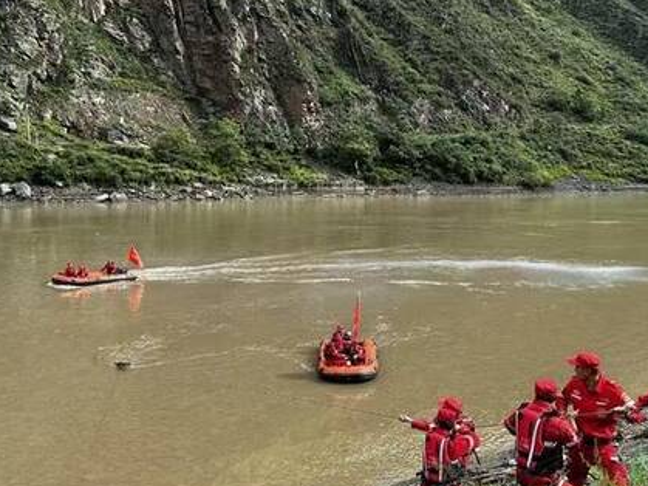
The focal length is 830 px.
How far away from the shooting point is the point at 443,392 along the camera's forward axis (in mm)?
18130

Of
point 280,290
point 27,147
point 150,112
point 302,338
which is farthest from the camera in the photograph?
point 150,112

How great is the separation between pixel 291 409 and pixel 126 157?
192 ft

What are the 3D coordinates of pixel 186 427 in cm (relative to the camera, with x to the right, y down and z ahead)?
(-260, 350, 1587)

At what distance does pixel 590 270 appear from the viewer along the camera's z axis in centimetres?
3566

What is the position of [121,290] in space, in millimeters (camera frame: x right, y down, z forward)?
(-7301, 1701, 30354)

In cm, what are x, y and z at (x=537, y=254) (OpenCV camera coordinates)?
(1051, 57, 4039)

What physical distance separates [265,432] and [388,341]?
821cm

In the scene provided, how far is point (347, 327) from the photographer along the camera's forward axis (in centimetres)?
2513

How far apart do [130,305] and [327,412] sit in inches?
510

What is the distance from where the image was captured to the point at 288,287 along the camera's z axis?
31366mm

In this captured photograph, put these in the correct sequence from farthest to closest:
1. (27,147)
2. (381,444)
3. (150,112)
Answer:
(150,112) > (27,147) > (381,444)

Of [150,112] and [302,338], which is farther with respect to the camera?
[150,112]

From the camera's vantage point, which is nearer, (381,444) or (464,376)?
(381,444)

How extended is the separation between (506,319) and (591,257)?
50.9ft

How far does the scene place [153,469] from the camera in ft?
45.3

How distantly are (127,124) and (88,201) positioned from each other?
51.6ft

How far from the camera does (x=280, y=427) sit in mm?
15903

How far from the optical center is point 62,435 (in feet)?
51.1

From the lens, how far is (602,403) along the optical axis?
865 centimetres

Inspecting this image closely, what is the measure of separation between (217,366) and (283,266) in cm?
1522

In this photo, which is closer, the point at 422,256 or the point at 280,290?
the point at 280,290

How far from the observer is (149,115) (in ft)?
263
